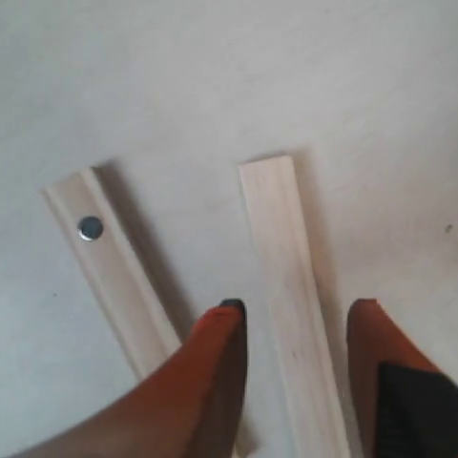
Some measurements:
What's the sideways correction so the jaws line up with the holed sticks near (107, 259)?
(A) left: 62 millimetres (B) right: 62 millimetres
A
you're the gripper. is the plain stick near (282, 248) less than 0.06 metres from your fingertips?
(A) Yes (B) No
A
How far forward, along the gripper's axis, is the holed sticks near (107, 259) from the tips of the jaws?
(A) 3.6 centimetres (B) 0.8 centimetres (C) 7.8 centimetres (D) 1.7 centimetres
A
